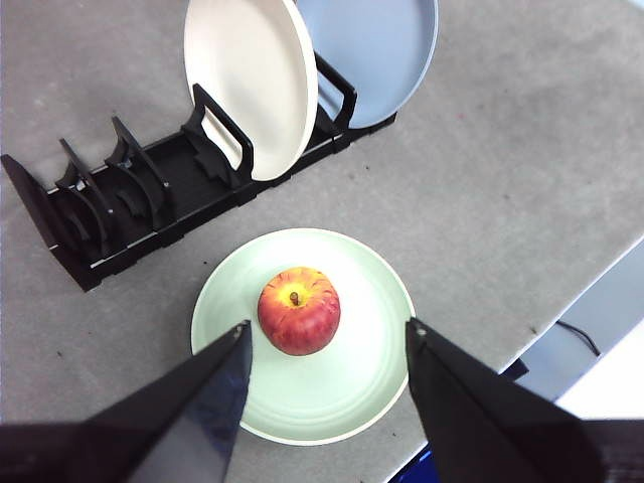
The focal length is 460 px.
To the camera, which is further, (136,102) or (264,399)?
(136,102)

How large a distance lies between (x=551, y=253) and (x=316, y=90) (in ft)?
1.020

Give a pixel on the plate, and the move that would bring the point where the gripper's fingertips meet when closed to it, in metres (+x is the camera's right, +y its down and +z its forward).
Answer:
(362, 372), offset (0.030, 0.090, 0.274)

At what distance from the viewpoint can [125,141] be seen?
459 mm

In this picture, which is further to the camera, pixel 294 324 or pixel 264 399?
pixel 264 399

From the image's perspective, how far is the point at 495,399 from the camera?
8.6 centimetres

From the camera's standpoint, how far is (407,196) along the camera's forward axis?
0.520 m

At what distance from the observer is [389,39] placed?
1.627ft

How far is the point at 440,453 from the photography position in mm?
109

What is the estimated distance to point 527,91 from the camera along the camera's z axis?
2.057 feet

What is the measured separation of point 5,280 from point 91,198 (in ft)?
0.351

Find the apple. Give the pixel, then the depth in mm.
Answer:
(299, 310), 364 mm

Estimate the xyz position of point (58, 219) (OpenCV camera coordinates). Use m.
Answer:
(-0.251, -0.021, 0.426)

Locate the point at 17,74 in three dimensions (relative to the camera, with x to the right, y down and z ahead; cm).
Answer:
(-38.5, -20.7, 56.4)

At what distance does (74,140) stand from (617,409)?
0.623 meters

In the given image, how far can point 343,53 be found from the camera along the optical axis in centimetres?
53.2

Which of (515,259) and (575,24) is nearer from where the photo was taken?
(515,259)

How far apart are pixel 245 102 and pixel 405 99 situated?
0.168 meters

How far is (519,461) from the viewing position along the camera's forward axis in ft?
0.242
